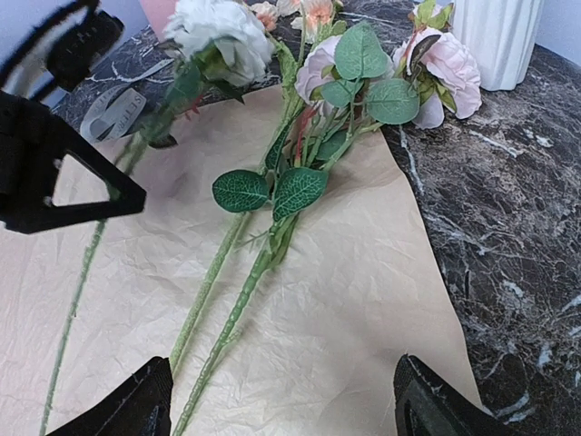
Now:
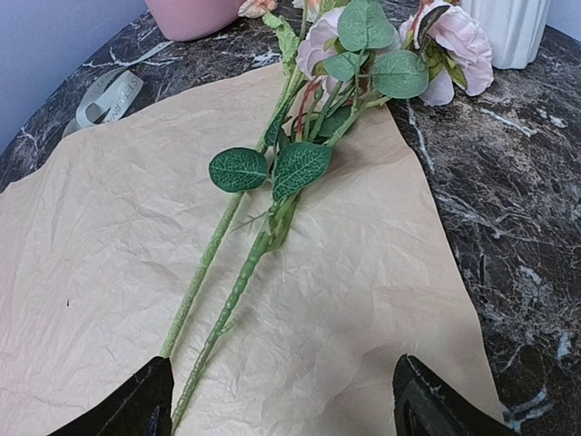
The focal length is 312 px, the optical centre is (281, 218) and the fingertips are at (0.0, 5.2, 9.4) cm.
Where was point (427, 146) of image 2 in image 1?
[417, 168]
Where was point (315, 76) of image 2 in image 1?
[313, 102]
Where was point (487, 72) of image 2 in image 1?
[476, 96]
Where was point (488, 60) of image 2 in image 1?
[477, 85]
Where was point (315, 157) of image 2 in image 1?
[312, 182]
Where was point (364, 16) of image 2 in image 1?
[359, 45]
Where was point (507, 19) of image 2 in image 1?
[497, 44]
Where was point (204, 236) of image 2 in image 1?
[208, 253]
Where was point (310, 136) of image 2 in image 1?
[307, 160]
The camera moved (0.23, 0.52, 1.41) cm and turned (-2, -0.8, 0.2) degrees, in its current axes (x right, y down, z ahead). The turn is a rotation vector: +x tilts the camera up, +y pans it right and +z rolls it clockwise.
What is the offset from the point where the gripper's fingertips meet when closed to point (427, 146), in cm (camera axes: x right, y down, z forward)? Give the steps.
In image 1: (417, 168)
Lens distortion: too large to triangulate
Depth by eye ≈ 18.5 cm
Right of the camera ≈ 9.5 cm
Down from the camera ≈ -4.7 cm
Offset = (right, down, depth) - fingertips = (9.5, -4.7, 18.5) - (0.0, 5.2, 9.4) = (9.5, -9.9, 9.1) cm
Between the fingers? no
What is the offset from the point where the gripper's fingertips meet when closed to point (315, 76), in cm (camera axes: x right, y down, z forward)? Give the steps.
In image 1: (313, 102)
Lens distortion: too large to triangulate
Depth by eye ≈ 20.6 cm
Right of the camera ≈ 2.4 cm
Down from the camera ≈ -10.1 cm
Offset = (right, down, depth) - fingertips = (2.4, -10.1, 20.6) - (0.0, 5.2, 9.4) = (2.4, -15.3, 11.2) cm
Between the fingers? no
